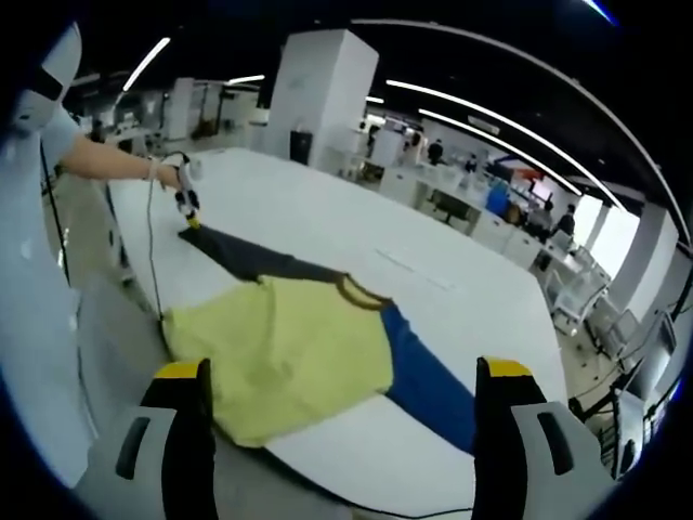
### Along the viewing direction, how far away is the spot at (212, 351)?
295 mm

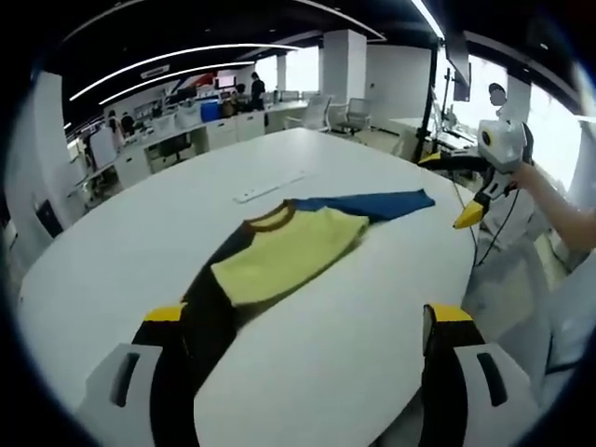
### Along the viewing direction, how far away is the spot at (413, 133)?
1827 mm

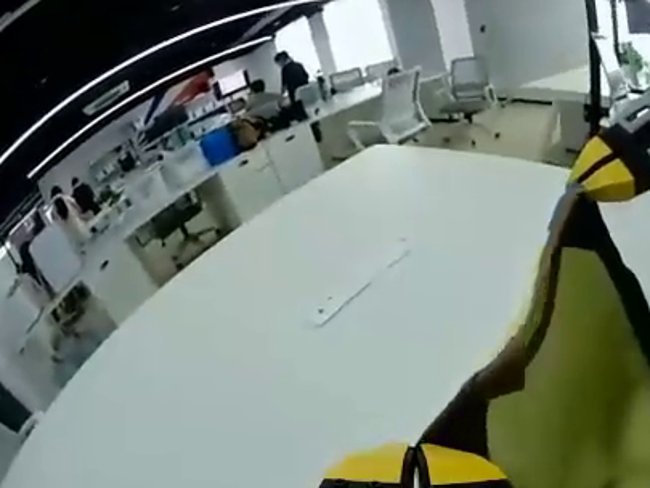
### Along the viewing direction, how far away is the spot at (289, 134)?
2466 mm

